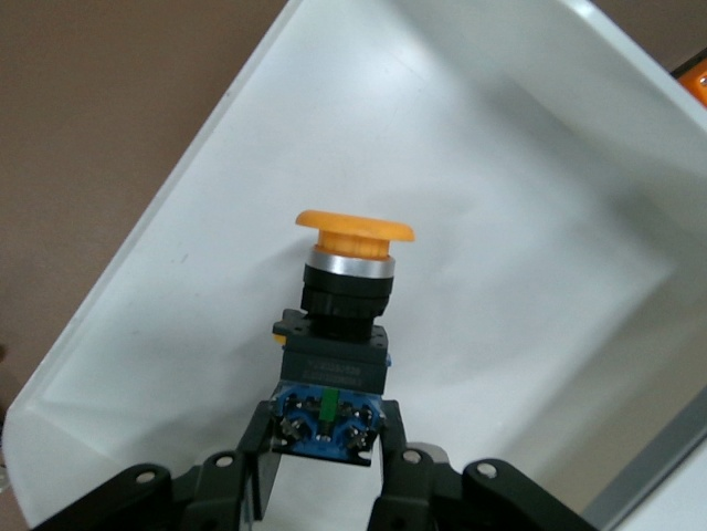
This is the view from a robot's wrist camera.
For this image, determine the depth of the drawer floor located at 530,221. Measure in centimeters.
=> approximately 18.8 cm
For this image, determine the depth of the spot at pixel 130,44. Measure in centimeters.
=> approximately 37.0 cm
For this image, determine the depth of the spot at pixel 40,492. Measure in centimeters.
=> approximately 16.5 cm
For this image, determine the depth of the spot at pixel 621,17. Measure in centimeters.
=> approximately 37.1 cm
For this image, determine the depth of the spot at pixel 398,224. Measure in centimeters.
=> approximately 14.0 cm
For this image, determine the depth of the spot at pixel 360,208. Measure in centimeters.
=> approximately 18.5 cm
